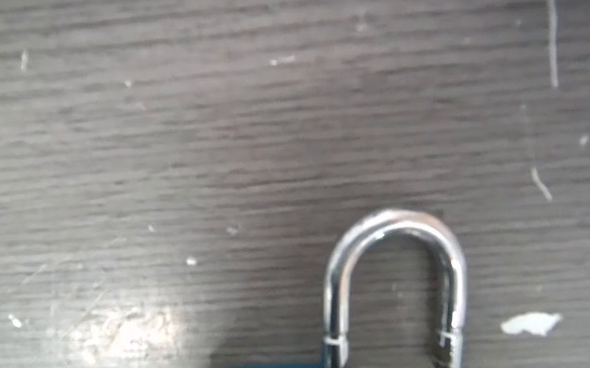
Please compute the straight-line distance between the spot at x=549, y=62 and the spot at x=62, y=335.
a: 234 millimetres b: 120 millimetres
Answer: b
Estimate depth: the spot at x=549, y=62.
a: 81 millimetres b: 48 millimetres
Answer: a
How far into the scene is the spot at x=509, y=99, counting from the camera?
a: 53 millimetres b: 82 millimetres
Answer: b
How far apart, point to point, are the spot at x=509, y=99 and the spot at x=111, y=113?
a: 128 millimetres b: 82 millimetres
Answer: b
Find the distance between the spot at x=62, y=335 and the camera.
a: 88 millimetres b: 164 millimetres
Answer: a
